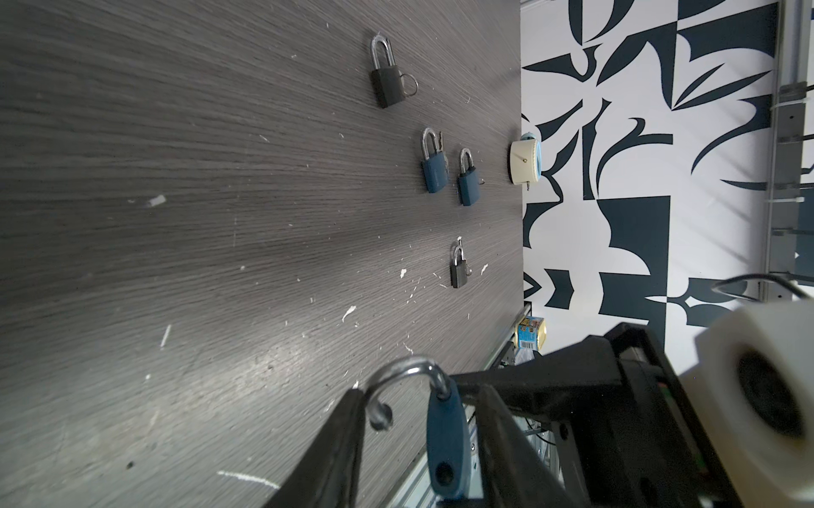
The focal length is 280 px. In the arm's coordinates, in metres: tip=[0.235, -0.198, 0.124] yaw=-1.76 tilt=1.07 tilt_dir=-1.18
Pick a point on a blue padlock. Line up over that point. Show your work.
Blue padlock: at (444, 435)
Where the gripper would land: (238, 347)
Offset right in the picture ≈ 0.021 m
Offset up in the picture ≈ -0.017 m
Picture right, in the arm's axes = (cos(yaw), sin(yaw)) = (cos(-1.76), sin(-1.76)) = (-0.188, -0.982)
Picture up, in the arm's axes = (-sin(yaw), cos(yaw)) = (0.982, -0.188)
Move = offset right × picture right + offset up × picture up = 0.021 × (-0.188, -0.982) + (-0.017) × (0.982, -0.188) = (-0.021, -0.017) m
New position = tip + move = (0.235, -0.198) + (-0.021, -0.017) = (0.214, -0.215) m
Distance to move = √((-0.021)² + (-0.017)²) = 0.027 m
Lined up to begin with (within 0.02 m)? 0.027 ≥ 0.02, so no
